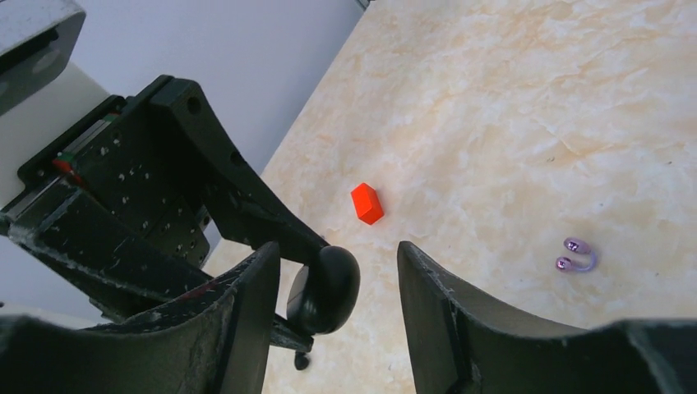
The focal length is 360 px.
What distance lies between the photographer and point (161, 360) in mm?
52

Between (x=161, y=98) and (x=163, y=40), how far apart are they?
63.0cm

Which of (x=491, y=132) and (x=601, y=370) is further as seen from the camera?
(x=491, y=132)

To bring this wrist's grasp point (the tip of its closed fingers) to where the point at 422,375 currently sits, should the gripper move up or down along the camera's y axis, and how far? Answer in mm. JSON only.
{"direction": "down", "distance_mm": 30}

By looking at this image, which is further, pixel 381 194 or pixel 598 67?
pixel 381 194

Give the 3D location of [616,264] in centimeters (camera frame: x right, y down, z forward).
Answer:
(20.6, 5.0, 27.1)

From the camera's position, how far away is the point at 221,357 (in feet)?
0.250

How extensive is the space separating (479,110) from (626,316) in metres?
0.265

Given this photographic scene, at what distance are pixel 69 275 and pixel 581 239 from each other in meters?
0.339

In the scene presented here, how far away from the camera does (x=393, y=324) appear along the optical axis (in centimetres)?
38.3

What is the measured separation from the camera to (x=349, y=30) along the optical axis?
0.844 meters

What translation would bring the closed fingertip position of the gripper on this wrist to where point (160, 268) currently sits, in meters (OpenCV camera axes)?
(-0.068, 0.006, -0.013)

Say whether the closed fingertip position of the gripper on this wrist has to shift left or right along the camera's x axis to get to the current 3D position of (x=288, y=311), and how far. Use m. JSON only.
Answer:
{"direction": "left", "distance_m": 0.024}

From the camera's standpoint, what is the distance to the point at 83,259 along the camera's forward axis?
0.115 m

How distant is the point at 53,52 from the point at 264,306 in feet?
0.360

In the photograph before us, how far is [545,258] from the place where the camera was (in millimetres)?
307

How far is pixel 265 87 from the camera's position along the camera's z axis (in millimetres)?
784

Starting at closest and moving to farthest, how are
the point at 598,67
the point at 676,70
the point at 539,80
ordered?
the point at 676,70 < the point at 598,67 < the point at 539,80

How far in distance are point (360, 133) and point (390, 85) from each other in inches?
3.68

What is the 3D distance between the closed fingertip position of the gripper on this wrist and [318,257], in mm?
15

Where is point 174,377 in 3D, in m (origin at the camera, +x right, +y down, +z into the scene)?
(-0.028, 0.028, 0.056)

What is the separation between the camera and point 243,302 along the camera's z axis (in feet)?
0.302

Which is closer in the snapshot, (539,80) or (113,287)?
(113,287)

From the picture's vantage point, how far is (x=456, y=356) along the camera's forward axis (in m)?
0.072

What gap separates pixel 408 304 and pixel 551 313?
225 millimetres

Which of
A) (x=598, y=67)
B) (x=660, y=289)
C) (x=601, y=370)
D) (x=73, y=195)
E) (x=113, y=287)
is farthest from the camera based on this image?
(x=598, y=67)

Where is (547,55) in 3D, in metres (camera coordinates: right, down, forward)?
(0.225, -0.163, 0.398)
